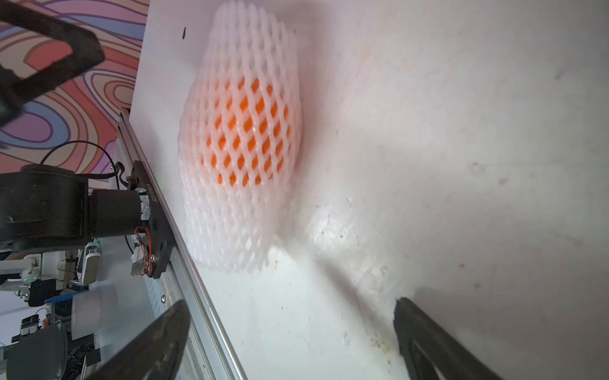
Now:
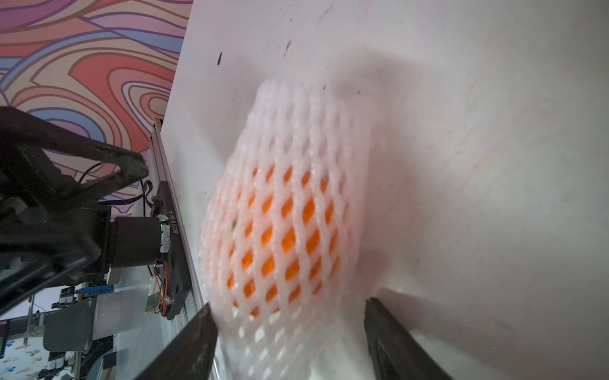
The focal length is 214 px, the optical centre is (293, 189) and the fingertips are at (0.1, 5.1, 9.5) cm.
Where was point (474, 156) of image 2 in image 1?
[362, 52]
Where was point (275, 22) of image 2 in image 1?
out of view
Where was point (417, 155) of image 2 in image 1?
[332, 62]
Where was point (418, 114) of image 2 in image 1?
[331, 35]
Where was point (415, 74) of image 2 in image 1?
[327, 9]
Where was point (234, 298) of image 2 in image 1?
[218, 171]
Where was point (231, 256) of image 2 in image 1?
[209, 143]
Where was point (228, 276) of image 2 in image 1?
[211, 158]
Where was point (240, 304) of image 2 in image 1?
[223, 173]
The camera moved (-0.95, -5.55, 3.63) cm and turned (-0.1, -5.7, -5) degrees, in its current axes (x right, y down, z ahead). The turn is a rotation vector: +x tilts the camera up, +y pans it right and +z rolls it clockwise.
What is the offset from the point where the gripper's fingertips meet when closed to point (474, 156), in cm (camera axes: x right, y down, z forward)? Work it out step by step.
Match in image 1: (362, 52)
Lens distortion: small, but non-square pixels can throw off triangulation
Depth ≈ 7.5 cm
Right of the camera = (x − centre x) × depth / focal length = (474 − 293) × 7.5 / 214 = 6.3 cm
Down from the camera = (y − centre y) × depth / focal length = (156 − 189) × 7.5 / 214 = -1.2 cm
From the fingertips = (right, down, depth) − fingertips = (6.3, -1.2, 7.5) − (0.1, 5.1, 9.5) = (6.2, -6.3, -2.0) cm
Between the fingers? no
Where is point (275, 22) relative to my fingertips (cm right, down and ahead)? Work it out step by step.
Match in image 1: out of view, so can't triangulate
Depth ≈ 17.4 cm
Right of the camera ≈ -1.5 cm
Down from the camera ≈ -12.8 cm
From the fingertips = (right, down, depth) − fingertips = (-1.5, -12.8, 17.4) − (0.1, 5.1, 9.5) = (-1.6, -17.9, 7.9) cm
Between the fingers? no
